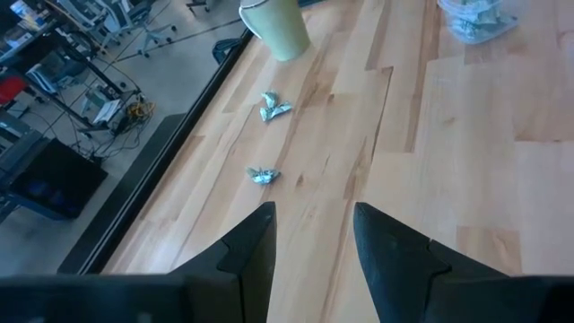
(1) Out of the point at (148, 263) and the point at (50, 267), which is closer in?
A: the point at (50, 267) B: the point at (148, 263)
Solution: B
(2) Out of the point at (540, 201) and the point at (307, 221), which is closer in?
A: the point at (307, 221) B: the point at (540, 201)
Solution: B
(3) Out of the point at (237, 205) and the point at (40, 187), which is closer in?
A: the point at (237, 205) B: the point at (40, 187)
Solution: A
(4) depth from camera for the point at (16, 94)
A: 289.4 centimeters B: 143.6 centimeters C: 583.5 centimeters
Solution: A
